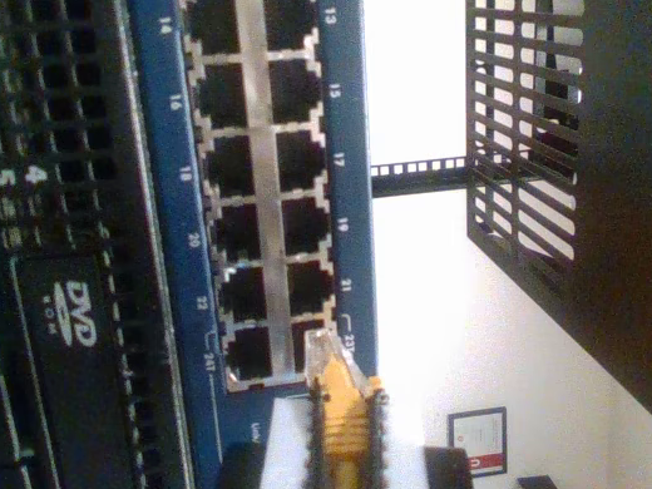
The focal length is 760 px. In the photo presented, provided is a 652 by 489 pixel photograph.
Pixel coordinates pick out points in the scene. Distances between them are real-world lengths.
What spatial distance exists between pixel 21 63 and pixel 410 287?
9.406ft

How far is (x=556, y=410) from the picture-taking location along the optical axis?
3294 millimetres

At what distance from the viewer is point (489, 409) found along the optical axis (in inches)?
128.19

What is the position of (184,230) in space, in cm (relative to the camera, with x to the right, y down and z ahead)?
(-2.8, -0.3, 15.6)

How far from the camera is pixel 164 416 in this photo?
158mm

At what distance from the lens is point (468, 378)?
10.355 feet

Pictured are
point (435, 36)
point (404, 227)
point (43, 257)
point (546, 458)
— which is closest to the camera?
point (43, 257)

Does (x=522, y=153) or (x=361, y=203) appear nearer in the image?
(x=361, y=203)

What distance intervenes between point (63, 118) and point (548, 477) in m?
3.584

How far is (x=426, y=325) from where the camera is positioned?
9.951 feet

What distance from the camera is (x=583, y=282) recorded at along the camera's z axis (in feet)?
1.338

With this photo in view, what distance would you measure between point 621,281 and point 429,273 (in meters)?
2.608

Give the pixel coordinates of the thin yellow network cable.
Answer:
[341,448]

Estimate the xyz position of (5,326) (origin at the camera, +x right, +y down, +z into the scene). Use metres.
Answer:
(-0.060, 0.015, 0.146)

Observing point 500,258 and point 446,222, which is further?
point 446,222

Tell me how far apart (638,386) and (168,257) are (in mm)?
282

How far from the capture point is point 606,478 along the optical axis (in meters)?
3.476

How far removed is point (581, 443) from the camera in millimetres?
3392
